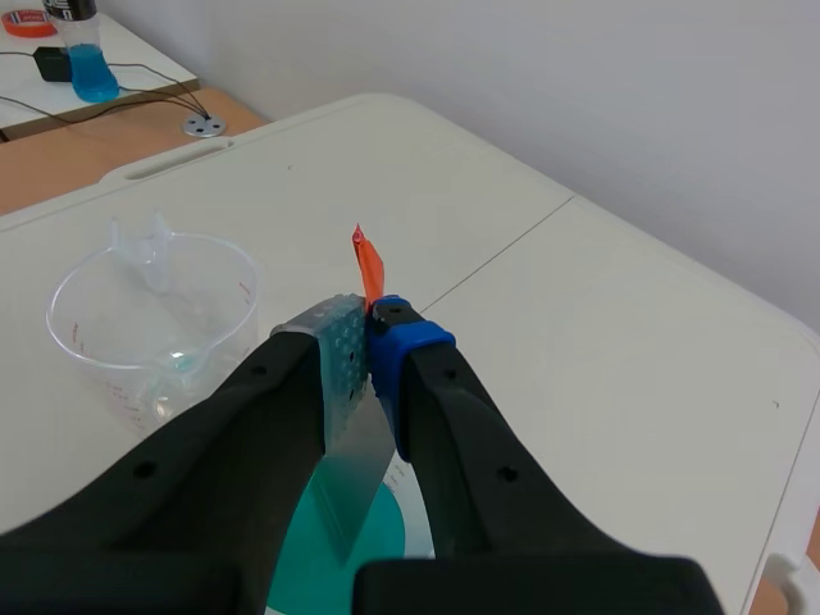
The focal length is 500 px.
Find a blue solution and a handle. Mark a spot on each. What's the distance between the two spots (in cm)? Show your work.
Blue solution: at (95, 83), depth ~ 84.7 cm
Handle: at (172, 159), depth ~ 46.2 cm
Difference across the image ~ 40.5 cm
Depth difference = 84.7 - 46.2 = 38.5 cm
Distance = sqrt(difference across the image**2 + depth difference**2) = sqrt(40.5**2 + 38.5**2) = 55.9 cm
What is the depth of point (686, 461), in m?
0.33
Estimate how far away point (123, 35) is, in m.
1.02
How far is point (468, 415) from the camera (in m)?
0.08
